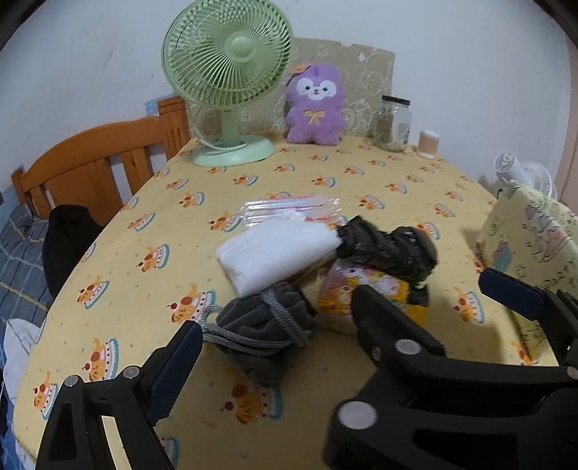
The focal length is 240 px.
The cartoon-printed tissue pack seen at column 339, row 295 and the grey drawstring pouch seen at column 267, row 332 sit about 2.1 inches from each other.
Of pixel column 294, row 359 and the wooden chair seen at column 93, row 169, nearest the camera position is pixel column 294, row 359.
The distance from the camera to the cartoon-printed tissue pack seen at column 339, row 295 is 5.7 inches.
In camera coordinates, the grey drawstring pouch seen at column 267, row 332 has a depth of 4.6 inches.
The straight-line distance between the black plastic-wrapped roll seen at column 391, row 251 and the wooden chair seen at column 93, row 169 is 34.0 inches.
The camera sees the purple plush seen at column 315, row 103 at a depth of 18.8 inches.
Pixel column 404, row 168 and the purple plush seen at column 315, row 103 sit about 9.4 inches from each other.
